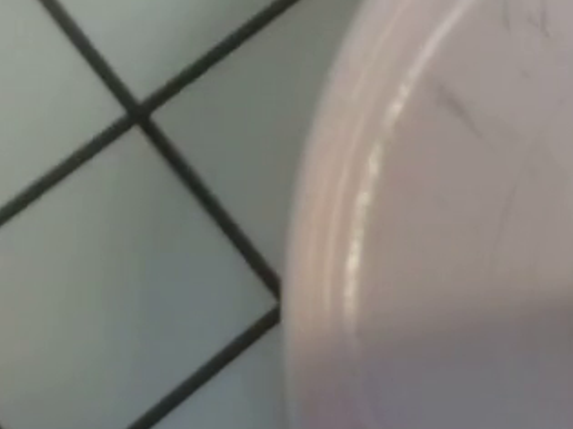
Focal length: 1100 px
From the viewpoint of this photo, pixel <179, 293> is 0.188 m away.
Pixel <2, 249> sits 0.187 m from the camera.
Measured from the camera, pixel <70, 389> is 0.183 m away.
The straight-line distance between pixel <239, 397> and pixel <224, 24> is 0.066 m.
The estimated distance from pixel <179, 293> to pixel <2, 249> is 0.029 m.
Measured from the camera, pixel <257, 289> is 0.189 m away.
